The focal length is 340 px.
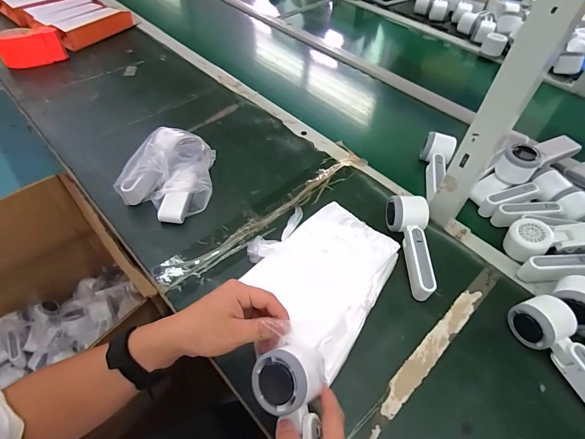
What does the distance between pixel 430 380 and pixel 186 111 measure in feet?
2.318

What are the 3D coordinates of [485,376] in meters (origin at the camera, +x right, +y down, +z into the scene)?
(0.248, 0.202, 0.435)

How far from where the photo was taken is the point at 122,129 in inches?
28.43

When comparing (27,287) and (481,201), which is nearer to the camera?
(481,201)

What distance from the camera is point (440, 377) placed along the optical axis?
431 mm

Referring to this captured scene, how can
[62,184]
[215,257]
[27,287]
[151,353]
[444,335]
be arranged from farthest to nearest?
1. [27,287]
2. [62,184]
3. [215,257]
4. [444,335]
5. [151,353]

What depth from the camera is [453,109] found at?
85.6 centimetres

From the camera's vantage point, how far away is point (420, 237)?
50.2 centimetres

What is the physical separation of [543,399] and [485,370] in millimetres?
68

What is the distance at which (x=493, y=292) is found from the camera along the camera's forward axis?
19.77 inches

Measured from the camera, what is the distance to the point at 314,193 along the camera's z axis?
0.611m

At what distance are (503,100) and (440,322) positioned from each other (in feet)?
0.977

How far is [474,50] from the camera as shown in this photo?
1021 millimetres

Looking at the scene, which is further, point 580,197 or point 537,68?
point 580,197

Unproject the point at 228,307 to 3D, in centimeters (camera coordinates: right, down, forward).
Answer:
(-6.5, 9.0, 34.4)

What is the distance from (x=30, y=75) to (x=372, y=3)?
1.108 metres

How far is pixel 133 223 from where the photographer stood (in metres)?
0.572

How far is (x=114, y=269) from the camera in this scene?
103.0cm

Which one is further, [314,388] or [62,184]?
[62,184]

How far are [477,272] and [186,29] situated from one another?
1.566 meters

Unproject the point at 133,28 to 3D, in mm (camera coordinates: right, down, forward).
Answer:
(-473, -570, 1008)

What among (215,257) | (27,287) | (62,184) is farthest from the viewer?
(27,287)

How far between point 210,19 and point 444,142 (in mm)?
1172
